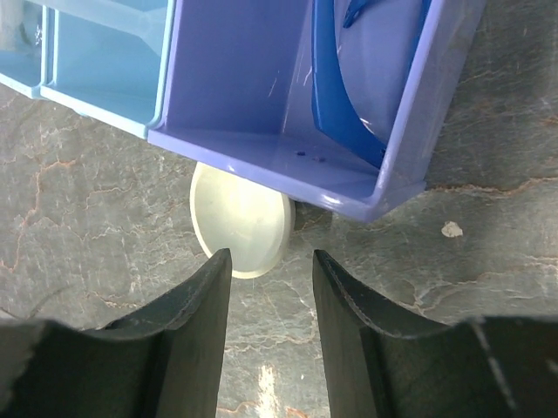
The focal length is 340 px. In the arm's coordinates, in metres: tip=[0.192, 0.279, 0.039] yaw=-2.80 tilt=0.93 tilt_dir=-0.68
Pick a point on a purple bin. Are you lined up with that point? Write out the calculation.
Purple bin: at (261, 113)
Going straight down, the gripper lands at: (277, 255)
Offset right in the image: about -0.008 m
Offset up in the image: about 0.063 m
Image right, in the arm's axes = (cos(yaw), sin(yaw)) = (cos(-2.80), sin(-2.80)) = (-0.942, -0.335)
Image up, in the arm's axes = (-sin(yaw), cos(yaw)) = (0.335, -0.942)
Move = offset right * image right + offset up * image up = -0.008 * (-0.942, -0.335) + 0.063 * (0.335, -0.942) = (0.029, -0.057) m
Goal = tip + move = (0.192, 0.279) + (0.029, -0.057) = (0.221, 0.222) m
Distance to move = sqrt(0.029^2 + (-0.057)^2) = 0.064 m
Lined up (within 0.02 m)? 0.064 >= 0.02, so no
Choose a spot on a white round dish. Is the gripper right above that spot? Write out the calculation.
White round dish: at (241, 223)
Going straight down, the gripper lands at: (277, 255)
Offset right in the image: about -0.028 m
Offset up in the image: about 0.012 m
Image right, in the arm's axes = (cos(yaw), sin(yaw)) = (cos(-2.80), sin(-2.80)) = (-0.942, -0.335)
Image up, in the arm's axes = (-sin(yaw), cos(yaw)) = (0.335, -0.942)
Move = offset right * image right + offset up * image up = -0.028 * (-0.942, -0.335) + 0.012 * (0.335, -0.942) = (0.030, -0.002) m
Goal = tip + move = (0.192, 0.279) + (0.030, -0.002) = (0.222, 0.277) m
Distance to move = sqrt(0.030^2 + (-0.002)^2) = 0.030 m
Lined up (within 0.02 m)? 0.030 >= 0.02, so no
